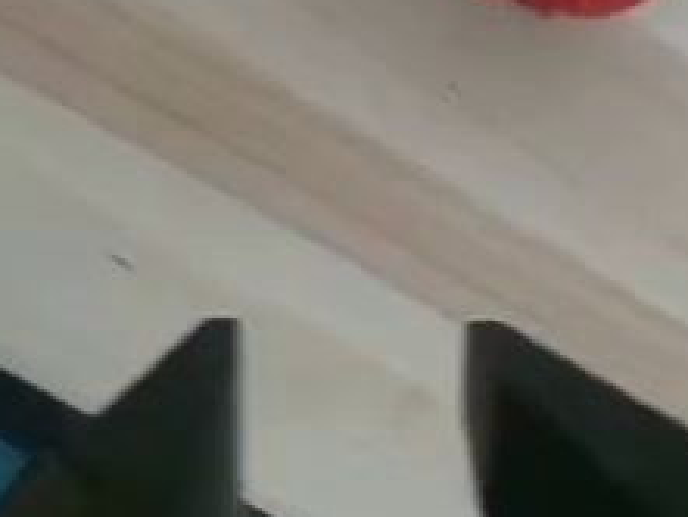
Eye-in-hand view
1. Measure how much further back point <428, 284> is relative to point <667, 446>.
5.2 in
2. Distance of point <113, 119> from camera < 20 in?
yes
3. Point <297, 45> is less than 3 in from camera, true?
no
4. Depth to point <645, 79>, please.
7.2 in
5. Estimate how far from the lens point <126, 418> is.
3.2 in
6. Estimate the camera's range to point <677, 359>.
8.4 in
